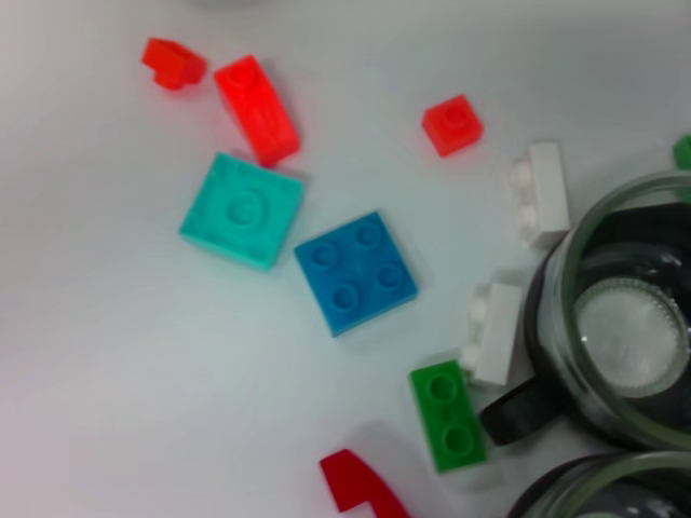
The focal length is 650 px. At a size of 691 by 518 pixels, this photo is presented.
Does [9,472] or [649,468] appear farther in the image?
[9,472]

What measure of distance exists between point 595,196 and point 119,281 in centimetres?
16.8

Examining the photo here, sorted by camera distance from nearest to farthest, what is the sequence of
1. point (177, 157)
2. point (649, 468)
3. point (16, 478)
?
point (649, 468), point (16, 478), point (177, 157)

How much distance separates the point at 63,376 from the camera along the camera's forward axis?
214 millimetres

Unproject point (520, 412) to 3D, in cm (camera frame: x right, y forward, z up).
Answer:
(5.1, 19.9, -4.6)

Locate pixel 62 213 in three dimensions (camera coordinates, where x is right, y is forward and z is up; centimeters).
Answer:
(-10.1, 23.1, 1.7)

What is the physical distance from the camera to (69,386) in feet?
0.698

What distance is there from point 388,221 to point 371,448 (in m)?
0.077

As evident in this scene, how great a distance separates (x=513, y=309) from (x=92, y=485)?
145 millimetres

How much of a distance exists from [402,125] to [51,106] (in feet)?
0.424

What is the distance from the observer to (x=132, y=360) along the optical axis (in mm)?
215

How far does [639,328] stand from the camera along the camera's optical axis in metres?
0.218

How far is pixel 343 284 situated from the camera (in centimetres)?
21.7

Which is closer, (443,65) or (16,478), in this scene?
(16,478)

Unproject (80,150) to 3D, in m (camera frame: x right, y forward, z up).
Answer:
(-0.098, 0.238, 0.040)

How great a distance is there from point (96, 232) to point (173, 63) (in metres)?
0.066

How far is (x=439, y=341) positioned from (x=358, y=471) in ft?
0.162

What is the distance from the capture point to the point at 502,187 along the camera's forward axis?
235 millimetres

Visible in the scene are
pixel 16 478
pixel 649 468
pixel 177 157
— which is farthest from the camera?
pixel 177 157

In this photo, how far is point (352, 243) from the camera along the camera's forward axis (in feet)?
0.727

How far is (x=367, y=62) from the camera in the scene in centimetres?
25.0

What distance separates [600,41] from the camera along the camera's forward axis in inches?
9.95

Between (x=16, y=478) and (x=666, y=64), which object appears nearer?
(x=16, y=478)
